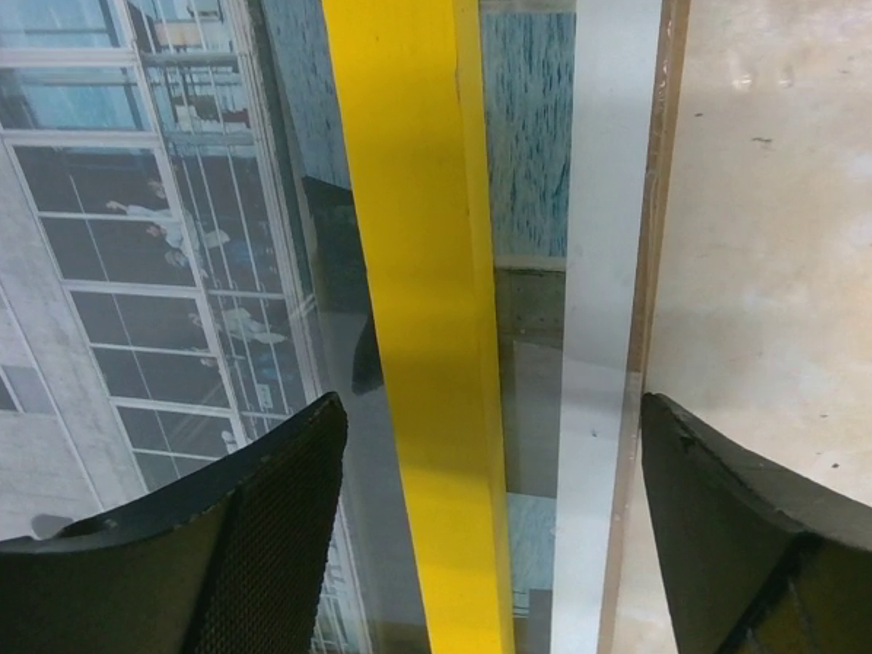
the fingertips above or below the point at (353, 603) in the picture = above
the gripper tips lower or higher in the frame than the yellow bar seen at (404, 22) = lower
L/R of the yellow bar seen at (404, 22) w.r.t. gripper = left
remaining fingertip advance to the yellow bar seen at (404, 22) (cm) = 2.6
